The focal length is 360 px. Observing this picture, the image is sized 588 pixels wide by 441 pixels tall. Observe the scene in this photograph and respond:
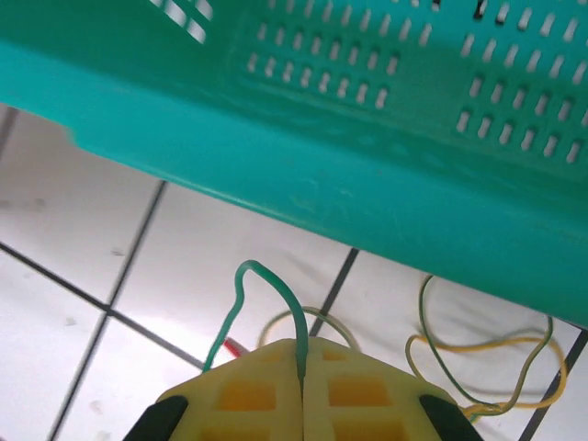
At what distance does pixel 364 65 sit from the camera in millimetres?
160

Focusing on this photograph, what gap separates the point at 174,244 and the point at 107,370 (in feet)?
0.255

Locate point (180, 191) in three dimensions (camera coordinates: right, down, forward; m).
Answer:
(-0.056, -0.016, 0.181)

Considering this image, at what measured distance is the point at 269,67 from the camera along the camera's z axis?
168mm

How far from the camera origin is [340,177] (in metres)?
0.062

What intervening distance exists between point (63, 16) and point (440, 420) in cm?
13.3

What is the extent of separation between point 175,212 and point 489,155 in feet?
0.479

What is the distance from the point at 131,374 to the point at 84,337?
1.31 inches

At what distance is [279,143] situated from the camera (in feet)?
0.208

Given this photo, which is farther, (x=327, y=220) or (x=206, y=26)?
(x=206, y=26)

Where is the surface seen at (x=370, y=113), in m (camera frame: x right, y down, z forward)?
(0.034, -0.049, 0.160)

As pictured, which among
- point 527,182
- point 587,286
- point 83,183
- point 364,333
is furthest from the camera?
point 83,183

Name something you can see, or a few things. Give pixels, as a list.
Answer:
- green cable (288, 294)

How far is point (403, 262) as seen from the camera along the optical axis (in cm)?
6.2

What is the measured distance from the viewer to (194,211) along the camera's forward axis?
0.179 meters

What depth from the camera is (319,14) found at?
0.163m

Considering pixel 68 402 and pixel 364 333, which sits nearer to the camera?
pixel 364 333

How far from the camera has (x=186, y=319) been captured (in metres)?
0.181
